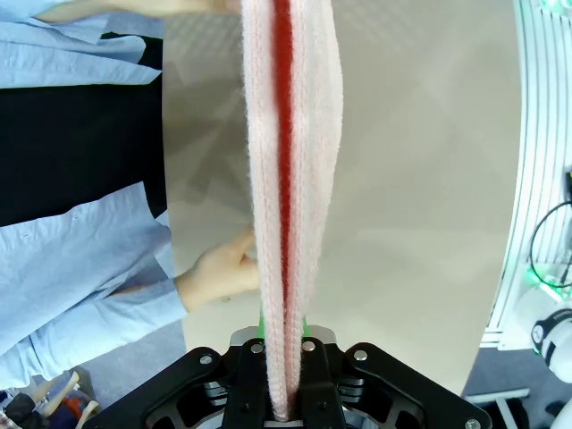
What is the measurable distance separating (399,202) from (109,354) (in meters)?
2.316

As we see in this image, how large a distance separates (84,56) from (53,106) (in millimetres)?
81

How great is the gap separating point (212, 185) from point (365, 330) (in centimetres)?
36.8

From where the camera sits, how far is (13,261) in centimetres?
28.8

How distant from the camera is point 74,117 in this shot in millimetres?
355

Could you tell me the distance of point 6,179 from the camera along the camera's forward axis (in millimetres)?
276

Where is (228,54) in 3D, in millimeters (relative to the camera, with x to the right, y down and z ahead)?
(-89, -262, 461)

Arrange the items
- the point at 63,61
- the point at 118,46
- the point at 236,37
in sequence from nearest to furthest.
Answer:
1. the point at 63,61
2. the point at 118,46
3. the point at 236,37

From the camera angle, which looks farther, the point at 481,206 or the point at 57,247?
the point at 481,206

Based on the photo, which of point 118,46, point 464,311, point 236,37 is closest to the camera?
point 118,46

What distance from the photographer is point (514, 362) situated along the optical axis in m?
1.474

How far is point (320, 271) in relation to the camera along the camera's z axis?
0.530 metres

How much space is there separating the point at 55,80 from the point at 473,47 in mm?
591

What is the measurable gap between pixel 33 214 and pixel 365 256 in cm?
48.9

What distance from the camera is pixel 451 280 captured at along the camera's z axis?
493mm

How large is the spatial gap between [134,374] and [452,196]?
2341mm

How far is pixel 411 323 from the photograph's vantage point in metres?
0.528

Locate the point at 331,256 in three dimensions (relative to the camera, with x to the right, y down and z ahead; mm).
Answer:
(76, 59, 520)

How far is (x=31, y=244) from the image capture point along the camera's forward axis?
31.2 centimetres

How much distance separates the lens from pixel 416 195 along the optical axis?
46.9 centimetres

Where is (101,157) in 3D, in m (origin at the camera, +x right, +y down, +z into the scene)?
(-0.269, -0.091, 0.417)

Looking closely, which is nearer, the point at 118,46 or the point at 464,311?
the point at 118,46

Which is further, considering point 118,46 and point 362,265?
point 362,265
